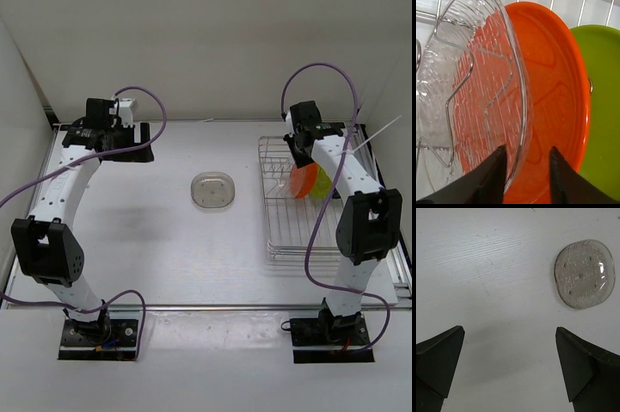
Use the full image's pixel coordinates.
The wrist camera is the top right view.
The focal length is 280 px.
Prompt: What's the straight distance from the orange plate located at (549, 110) over to point (573, 83)?
Options: 100 mm | 210 mm | 22 mm | 47 mm
Response: 22 mm

Prompt: What's the straight distance from point (501, 88) over to point (428, 40)?
Options: 68 mm | 102 mm
Response: 102 mm

Prompt: What's the straight distance from point (574, 2) over to point (476, 70)?
Options: 68 mm | 133 mm
Response: 133 mm

Prompt: What's the straight distance from point (600, 198) over to point (457, 122)?
Options: 171 mm | 80 mm | 250 mm | 117 mm
Response: 171 mm

Prompt: Which is further off, point (428, 40) or point (501, 88)?
Options: point (428, 40) | point (501, 88)
Response: point (428, 40)

Prompt: How far does the camera sit from the orange plate located at (549, 110)?
Options: 267 mm | 433 mm | 101 mm | 164 mm
Response: 164 mm

